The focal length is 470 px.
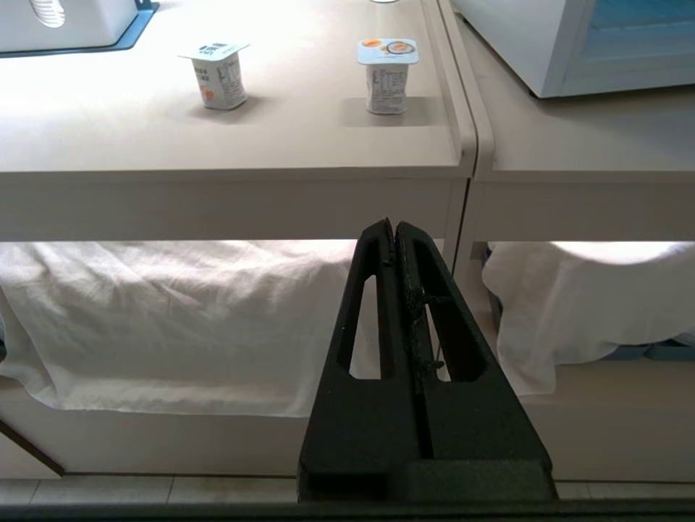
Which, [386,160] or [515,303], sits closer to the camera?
[386,160]

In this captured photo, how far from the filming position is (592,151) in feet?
1.512

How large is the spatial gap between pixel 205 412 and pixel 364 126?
592 mm

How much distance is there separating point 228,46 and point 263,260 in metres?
0.364

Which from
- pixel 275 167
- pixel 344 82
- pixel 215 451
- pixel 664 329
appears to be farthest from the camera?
pixel 215 451

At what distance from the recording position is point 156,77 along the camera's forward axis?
1.993 ft

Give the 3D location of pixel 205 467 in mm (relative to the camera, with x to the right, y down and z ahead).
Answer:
(-322, 468, 1072)

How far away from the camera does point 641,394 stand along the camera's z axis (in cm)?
81.9

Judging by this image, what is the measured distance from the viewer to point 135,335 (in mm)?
833

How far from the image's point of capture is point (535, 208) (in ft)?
1.576

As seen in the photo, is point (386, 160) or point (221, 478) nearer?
point (386, 160)

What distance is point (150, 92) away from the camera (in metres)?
0.578

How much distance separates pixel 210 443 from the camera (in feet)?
3.136

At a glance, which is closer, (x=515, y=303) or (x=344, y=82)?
(x=344, y=82)

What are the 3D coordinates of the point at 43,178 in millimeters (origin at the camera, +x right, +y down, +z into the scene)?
(-302, -81, 473)

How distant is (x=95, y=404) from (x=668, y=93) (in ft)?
3.222

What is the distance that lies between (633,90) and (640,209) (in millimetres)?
164

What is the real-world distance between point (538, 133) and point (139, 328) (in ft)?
2.289

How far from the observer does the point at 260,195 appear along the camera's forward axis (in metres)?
0.479

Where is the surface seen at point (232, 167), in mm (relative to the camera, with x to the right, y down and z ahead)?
(-111, -90, 460)

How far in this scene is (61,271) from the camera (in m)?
0.818

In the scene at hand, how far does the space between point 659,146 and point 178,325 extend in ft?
2.386

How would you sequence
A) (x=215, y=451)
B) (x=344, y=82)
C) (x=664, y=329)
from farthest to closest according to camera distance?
(x=215, y=451) > (x=664, y=329) > (x=344, y=82)
